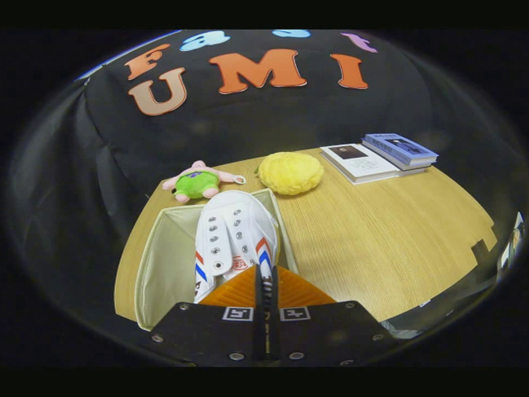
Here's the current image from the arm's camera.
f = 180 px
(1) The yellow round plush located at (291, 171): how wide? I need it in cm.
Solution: 16.2 centimetres
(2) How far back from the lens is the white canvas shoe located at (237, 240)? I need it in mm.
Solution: 154 millimetres
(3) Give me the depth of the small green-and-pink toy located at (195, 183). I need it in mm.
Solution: 462 millimetres
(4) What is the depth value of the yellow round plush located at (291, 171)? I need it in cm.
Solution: 40.4 centimetres
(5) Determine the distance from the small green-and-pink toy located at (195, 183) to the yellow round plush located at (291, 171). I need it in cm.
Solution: 25.9 centimetres
